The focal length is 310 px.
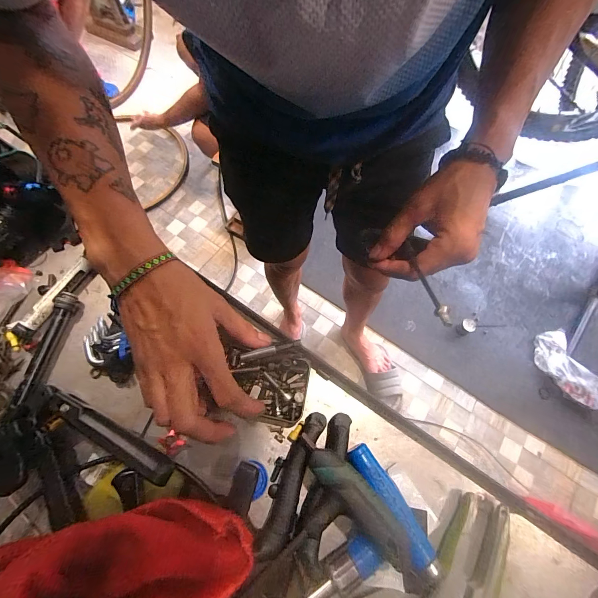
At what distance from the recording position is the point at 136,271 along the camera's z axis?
0.247 meters

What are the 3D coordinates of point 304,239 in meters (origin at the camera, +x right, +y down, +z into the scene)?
(0.012, -0.128, 0.655)

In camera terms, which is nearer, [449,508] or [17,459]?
[17,459]

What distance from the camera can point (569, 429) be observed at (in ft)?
3.938

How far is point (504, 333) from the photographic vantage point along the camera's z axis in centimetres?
132.3

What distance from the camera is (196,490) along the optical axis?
26.1cm

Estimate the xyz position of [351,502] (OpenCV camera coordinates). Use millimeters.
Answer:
(40, 155, 234)

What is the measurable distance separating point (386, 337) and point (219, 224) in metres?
0.918

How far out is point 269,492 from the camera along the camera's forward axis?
272 millimetres

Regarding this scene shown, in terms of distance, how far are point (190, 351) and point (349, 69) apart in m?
0.257

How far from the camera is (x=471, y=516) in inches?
10.31

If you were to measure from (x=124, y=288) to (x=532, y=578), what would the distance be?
0.415 meters

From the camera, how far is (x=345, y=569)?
0.230 metres

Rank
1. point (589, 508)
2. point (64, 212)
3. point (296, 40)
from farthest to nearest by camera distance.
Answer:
point (589, 508)
point (64, 212)
point (296, 40)

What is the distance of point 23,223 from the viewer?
34.5 centimetres

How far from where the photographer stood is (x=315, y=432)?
27.6 centimetres

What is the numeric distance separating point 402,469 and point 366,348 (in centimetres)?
89.8

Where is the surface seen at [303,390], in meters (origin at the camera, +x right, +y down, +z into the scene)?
(0.004, 0.087, 0.294)

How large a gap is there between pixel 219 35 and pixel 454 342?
1356 millimetres

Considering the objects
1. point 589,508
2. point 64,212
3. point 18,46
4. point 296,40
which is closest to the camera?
point 296,40

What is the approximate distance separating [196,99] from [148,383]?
1.254m

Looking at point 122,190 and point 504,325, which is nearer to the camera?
point 122,190

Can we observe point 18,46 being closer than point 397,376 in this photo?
Yes
